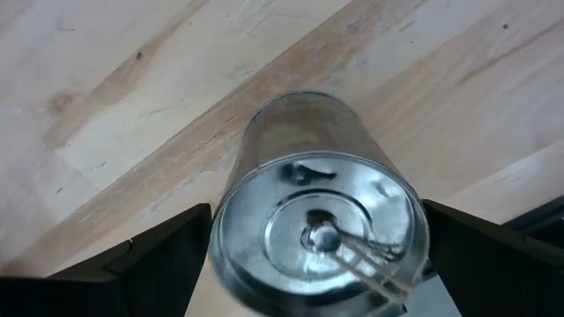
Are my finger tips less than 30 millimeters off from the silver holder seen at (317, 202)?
Yes.

